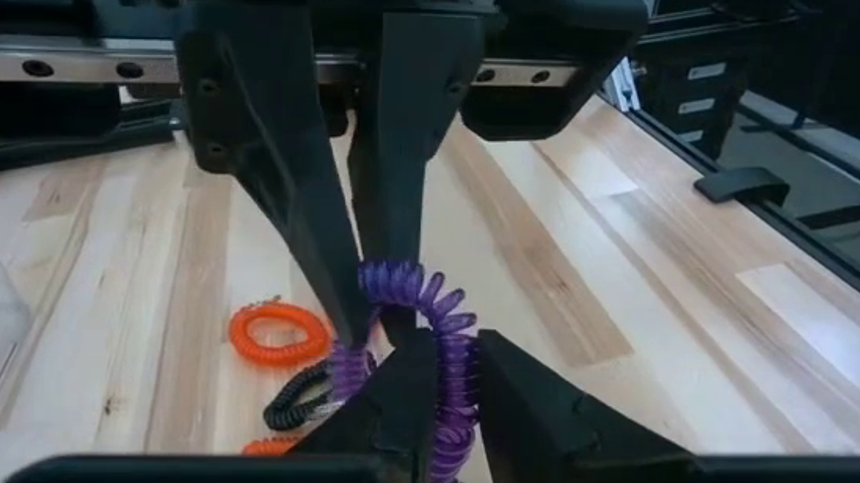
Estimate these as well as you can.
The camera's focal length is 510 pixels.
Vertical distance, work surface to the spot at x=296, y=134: 17.5 centimeters
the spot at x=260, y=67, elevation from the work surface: 18.9 centimeters
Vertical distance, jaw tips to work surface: 14.0 centimeters
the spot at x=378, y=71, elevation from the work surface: 17.9 centimeters
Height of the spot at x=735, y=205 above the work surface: 0.0 centimeters
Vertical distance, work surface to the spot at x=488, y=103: 15.5 centimeters
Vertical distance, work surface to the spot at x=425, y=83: 17.5 centimeters
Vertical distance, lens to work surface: 22.7 centimeters
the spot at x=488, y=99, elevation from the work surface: 15.6 centimeters
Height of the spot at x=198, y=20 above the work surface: 19.9 centimeters
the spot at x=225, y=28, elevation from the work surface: 19.7 centimeters
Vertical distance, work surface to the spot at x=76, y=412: 0.0 centimeters
